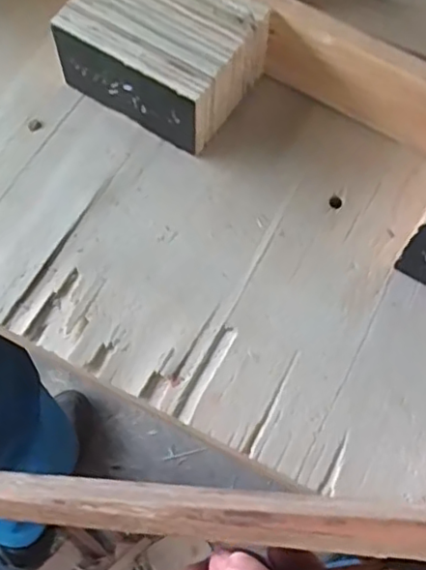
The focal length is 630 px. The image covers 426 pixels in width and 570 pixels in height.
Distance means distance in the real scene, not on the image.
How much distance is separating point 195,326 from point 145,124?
0.165 meters

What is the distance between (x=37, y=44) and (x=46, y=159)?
0.117 meters

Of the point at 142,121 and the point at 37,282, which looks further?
the point at 142,121

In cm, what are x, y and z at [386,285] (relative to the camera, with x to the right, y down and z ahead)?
(11.5, 0.1, 42.7)

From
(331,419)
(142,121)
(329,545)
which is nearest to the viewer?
(329,545)

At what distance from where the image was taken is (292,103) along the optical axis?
502 millimetres

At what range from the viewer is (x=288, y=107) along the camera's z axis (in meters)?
0.499

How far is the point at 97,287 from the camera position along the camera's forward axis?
1.379 ft

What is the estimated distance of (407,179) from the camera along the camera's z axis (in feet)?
1.530

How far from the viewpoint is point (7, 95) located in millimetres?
501

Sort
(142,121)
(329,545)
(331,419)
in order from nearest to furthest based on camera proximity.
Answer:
(329,545) < (331,419) < (142,121)

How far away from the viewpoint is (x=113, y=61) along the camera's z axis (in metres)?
0.443

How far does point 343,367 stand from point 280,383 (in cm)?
4.2

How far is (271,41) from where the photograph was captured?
0.474 meters

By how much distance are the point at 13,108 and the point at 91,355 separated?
0.220 meters

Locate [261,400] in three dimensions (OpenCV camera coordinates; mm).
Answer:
(30, 71, 389)

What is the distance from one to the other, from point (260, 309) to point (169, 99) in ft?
0.511

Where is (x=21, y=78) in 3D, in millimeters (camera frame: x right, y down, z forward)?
(-153, -164, 511)

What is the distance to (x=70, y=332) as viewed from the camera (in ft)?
1.328

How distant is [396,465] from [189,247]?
0.633 ft

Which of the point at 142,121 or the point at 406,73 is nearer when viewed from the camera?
the point at 406,73

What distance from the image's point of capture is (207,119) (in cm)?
45.3
